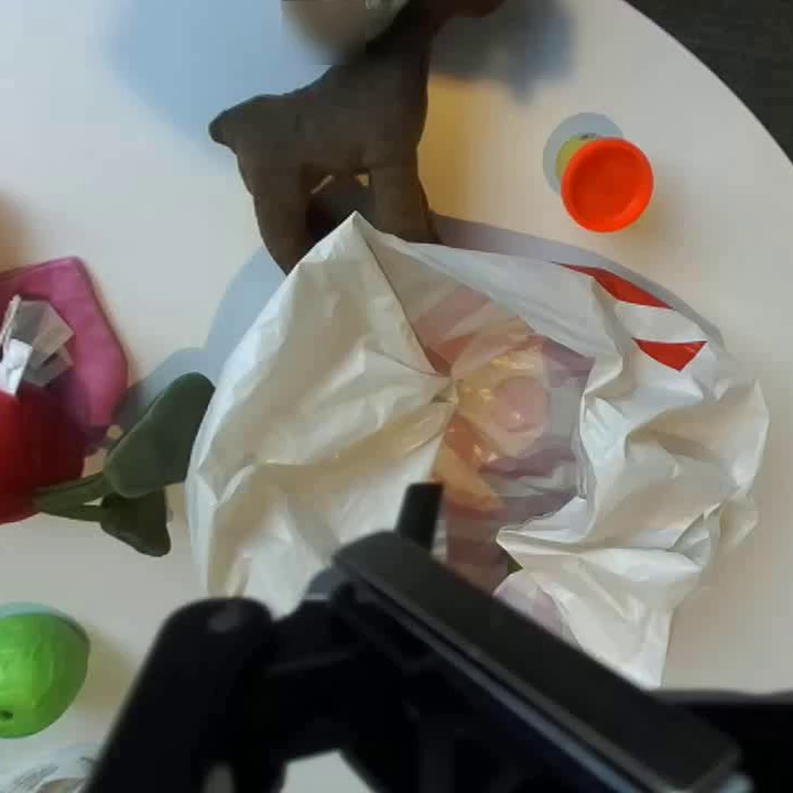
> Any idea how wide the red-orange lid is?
about 2.0 in
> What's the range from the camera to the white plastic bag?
about 17.5 in
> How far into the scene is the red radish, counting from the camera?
about 16.4 in
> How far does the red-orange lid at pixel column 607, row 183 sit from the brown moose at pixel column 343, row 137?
about 5.8 in
